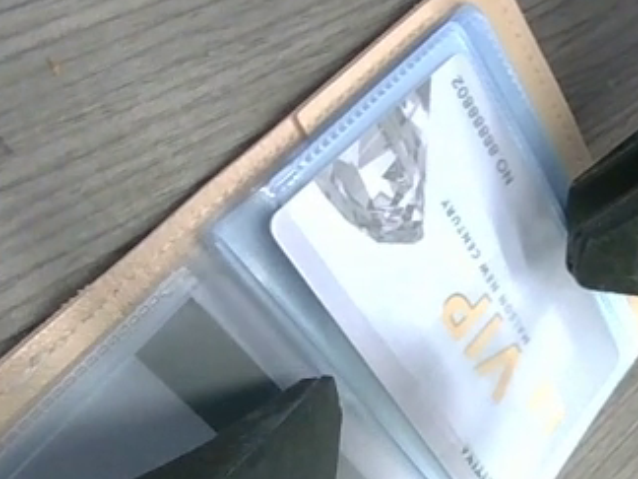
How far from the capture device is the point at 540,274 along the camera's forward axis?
18.4 cm

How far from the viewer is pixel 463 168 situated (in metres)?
0.173

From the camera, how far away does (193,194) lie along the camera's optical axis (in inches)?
5.86

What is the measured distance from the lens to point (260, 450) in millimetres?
111

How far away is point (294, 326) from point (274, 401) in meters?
0.019

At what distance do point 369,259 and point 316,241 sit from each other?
0.012 meters

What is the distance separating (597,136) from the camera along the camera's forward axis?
20.1 cm

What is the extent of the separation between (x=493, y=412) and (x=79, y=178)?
9.3 centimetres

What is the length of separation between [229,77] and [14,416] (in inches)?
2.48

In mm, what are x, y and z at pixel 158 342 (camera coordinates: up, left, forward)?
(-17, 25, 146)

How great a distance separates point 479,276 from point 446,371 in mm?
21

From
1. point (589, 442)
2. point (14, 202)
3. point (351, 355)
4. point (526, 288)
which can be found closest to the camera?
point (14, 202)

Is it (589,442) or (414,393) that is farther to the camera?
(589,442)

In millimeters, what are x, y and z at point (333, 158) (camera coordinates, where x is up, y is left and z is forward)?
(14, -3, 153)

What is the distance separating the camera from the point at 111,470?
0.143 metres

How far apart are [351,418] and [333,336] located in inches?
0.65

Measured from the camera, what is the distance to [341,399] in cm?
15.9

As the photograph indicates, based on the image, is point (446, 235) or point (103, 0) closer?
point (103, 0)

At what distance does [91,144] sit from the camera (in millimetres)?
140

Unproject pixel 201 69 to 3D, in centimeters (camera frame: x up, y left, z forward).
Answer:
(2.7, 1.8, 14.9)

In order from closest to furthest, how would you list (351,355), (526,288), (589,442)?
(351,355) < (526,288) < (589,442)

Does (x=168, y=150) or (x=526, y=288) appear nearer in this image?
(x=168, y=150)

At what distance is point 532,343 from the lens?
7.17 inches
